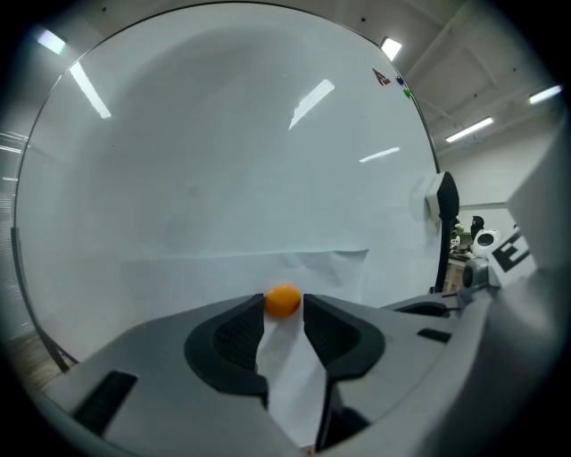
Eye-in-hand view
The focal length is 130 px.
<question>how far is it the point at [269, 130] to the point at [203, 114]
Measure in inches. Answer in JSON.</question>
<answer>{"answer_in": 2.5}</answer>
<question>Give a pixel on any magnet, and its distance along the optical axis in inches. Answer in JSON.</question>
<answer>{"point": [282, 300], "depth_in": 4.7}</answer>
<question>What's the depth of the paper at [295, 268] in this frame? Measure in inches. Answer in JSON.</question>
<answer>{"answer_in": 4.9}</answer>
